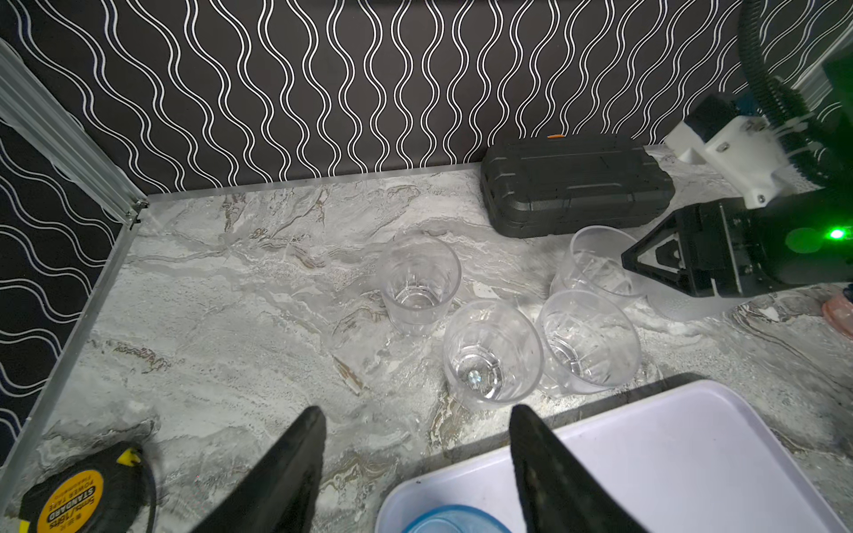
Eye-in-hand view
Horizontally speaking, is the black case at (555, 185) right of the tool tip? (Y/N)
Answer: Y
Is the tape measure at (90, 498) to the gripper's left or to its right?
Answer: left
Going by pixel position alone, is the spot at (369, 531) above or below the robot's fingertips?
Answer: below
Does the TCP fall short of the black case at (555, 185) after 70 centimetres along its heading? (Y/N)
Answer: N
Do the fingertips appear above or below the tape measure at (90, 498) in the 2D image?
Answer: above
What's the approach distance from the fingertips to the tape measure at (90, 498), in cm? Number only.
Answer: 6.2
